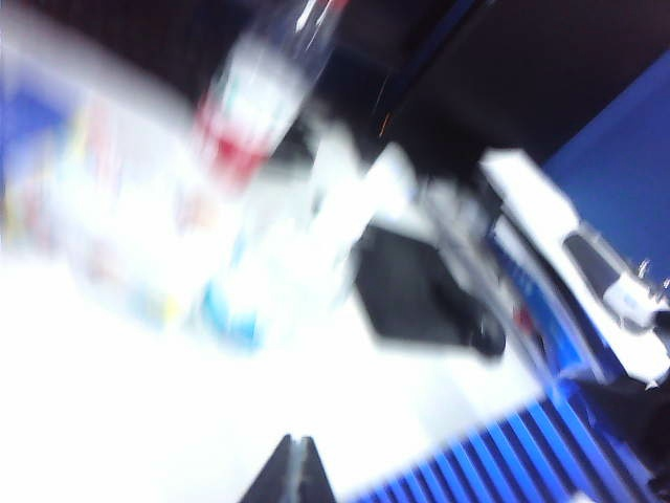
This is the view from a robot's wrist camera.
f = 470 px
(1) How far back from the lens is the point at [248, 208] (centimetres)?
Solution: 44.5
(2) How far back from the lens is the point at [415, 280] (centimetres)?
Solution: 58.2
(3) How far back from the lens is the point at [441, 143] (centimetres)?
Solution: 79.2
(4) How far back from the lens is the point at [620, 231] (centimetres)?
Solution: 82.0
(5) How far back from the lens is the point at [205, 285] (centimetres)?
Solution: 30.3
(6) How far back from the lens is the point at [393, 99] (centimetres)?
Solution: 73.0
